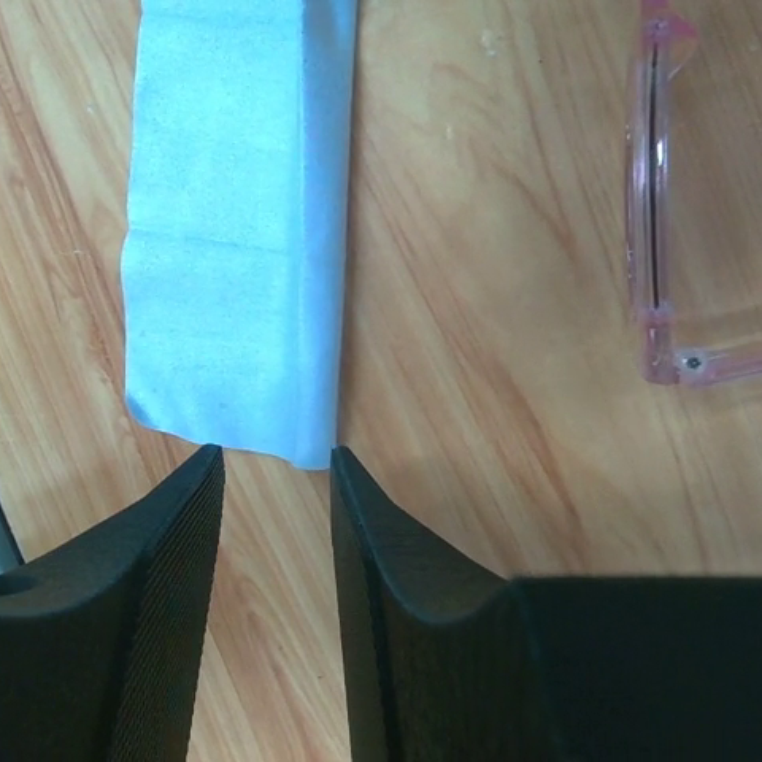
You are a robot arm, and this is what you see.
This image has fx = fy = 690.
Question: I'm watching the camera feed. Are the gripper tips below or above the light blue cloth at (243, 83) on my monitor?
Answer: below

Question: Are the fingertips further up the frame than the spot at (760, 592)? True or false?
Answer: true

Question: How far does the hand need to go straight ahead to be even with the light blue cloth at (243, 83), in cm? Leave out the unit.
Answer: 8.6

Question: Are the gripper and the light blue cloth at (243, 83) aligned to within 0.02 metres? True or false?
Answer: false

